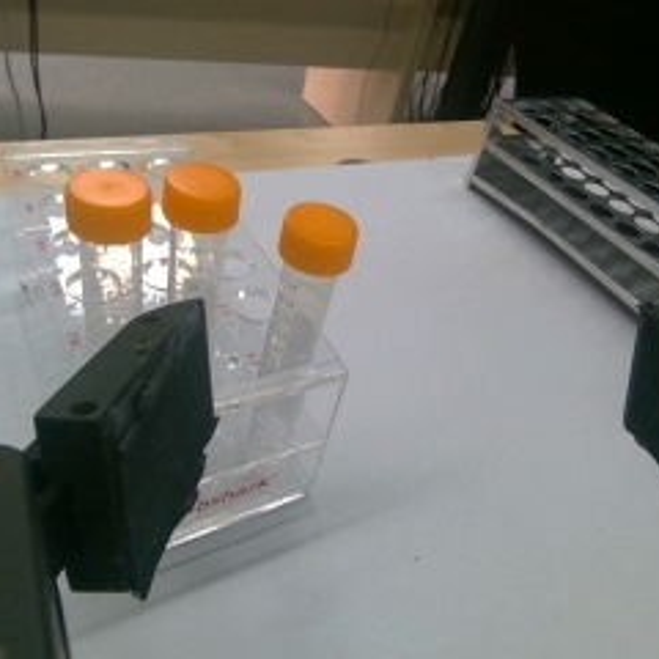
[request] For a 0.04 metres opening, is the orange cap at (105, 193) narrow enough?
[reply] yes
